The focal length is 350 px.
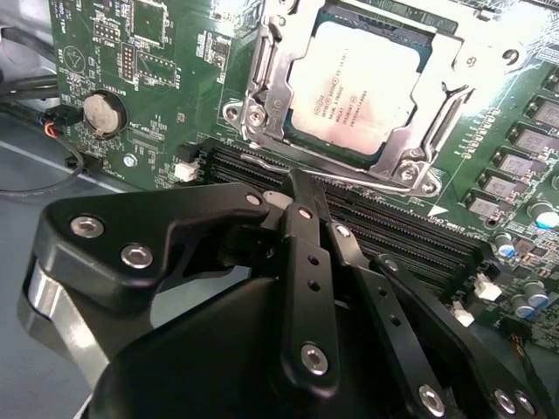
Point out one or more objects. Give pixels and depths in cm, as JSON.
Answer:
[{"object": "metal-framed socket", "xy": [263, 97], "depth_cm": 14.7}, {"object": "green motherboard", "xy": [175, 52], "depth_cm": 15.3}, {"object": "cpu", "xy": [354, 92], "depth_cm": 13.4}]

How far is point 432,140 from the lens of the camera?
13.9 cm

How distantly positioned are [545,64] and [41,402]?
7.97 inches

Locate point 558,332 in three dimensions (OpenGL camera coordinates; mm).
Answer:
(143, -64, -174)

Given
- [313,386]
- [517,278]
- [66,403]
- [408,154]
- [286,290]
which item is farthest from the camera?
[517,278]

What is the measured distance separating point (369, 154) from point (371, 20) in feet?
0.17

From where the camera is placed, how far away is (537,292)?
0.16m

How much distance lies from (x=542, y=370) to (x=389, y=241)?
0.332 feet

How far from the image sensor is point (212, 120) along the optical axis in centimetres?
16.6

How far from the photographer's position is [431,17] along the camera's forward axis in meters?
0.12

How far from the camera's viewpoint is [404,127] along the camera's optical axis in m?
0.14

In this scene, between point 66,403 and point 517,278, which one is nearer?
point 66,403

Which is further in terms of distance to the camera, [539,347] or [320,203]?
[539,347]

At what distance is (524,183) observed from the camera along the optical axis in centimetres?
14.1

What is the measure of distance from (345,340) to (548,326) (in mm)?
154

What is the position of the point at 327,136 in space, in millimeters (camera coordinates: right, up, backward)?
(21, 30, -146)

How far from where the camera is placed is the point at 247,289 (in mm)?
84

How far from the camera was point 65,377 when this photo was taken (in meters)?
0.12
